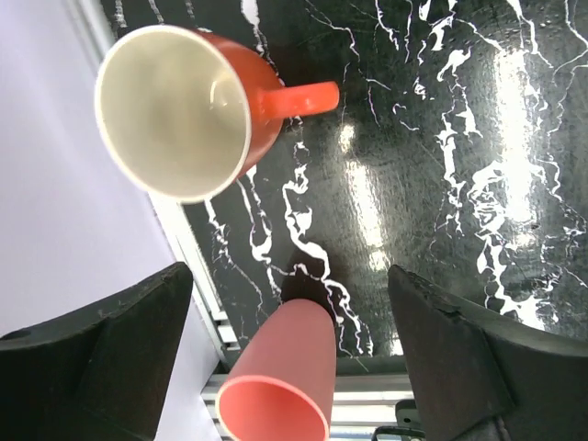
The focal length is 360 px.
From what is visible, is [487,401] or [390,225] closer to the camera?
[487,401]

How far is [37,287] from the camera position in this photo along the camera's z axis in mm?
242

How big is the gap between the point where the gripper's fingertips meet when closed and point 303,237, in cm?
14.6

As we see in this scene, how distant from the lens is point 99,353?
0.08m

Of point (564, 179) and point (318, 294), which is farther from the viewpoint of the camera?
point (318, 294)

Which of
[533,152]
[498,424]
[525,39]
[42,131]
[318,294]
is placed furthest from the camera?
[318,294]

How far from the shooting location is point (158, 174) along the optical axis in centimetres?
19.9

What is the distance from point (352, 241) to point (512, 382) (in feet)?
0.72

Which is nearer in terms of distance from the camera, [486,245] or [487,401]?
[487,401]

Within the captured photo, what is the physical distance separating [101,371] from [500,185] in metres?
0.25

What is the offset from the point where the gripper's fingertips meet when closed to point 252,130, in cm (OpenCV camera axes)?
(-1.8, -6.2, 1.5)

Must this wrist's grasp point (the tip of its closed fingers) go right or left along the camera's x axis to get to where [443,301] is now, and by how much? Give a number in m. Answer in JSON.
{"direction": "right", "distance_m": 0.044}

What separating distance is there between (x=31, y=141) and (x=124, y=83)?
11.7 cm

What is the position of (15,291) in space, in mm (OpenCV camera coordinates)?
(-182, 44, 230)

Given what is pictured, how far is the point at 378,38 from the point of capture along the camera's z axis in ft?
0.74

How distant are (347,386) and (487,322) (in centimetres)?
29.8

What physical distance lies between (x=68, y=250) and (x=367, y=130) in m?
0.24

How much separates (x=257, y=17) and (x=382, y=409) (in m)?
0.35

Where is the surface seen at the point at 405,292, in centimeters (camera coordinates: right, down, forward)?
(4.0, 2.5, 12.8)

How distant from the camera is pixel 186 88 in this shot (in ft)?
0.72

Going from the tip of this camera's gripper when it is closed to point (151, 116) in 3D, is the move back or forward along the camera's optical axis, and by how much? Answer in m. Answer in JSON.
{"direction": "forward", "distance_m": 0.050}

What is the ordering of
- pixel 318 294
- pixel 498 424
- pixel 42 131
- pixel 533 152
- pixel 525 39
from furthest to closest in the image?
pixel 318 294
pixel 42 131
pixel 533 152
pixel 525 39
pixel 498 424

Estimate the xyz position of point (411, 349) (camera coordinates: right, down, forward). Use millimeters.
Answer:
(39, 43, 121)

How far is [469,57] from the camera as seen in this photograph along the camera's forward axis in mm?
217

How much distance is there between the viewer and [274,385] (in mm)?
288

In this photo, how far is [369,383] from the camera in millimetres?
344

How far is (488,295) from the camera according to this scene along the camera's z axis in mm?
275
